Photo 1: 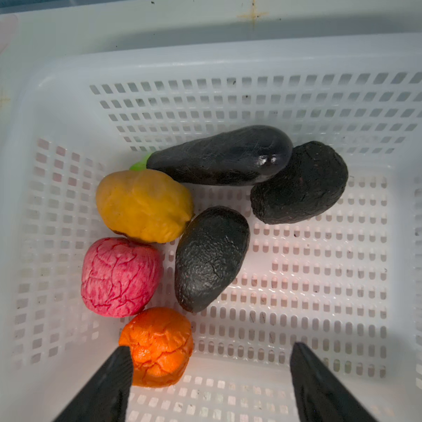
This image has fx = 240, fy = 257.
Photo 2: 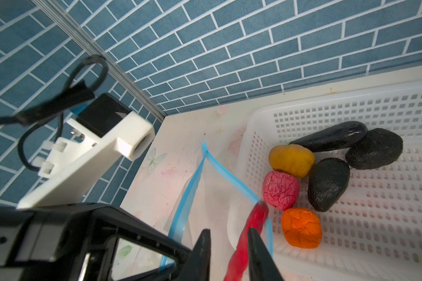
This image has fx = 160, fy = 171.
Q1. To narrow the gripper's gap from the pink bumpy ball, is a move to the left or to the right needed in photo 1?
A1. left

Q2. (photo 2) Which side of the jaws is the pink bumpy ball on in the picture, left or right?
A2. right

